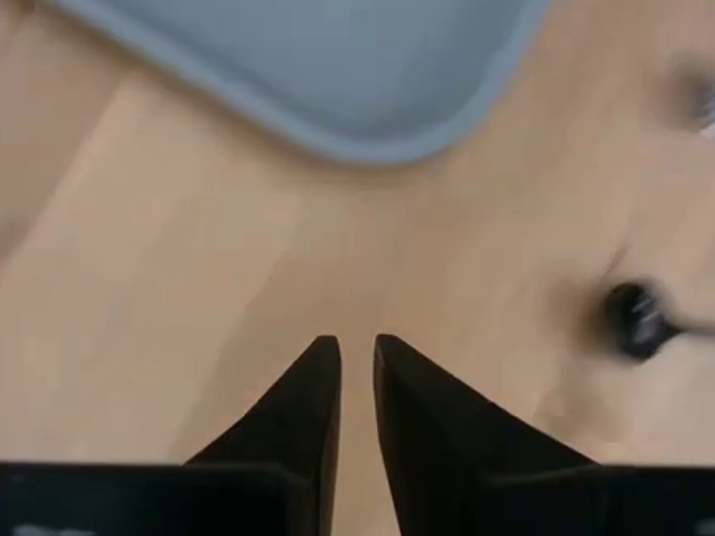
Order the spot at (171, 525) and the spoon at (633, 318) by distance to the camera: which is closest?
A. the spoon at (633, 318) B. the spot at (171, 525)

B

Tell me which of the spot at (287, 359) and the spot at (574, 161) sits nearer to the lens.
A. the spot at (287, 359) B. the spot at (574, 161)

A

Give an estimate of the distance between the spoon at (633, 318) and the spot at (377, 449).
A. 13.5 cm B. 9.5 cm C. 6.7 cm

A

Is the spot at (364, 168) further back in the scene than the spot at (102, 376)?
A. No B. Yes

B

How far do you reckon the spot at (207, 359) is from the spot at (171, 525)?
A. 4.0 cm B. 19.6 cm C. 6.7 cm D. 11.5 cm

B

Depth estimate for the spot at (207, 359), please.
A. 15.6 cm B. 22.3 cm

B

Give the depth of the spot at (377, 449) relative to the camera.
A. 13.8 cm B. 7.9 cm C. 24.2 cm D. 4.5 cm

C

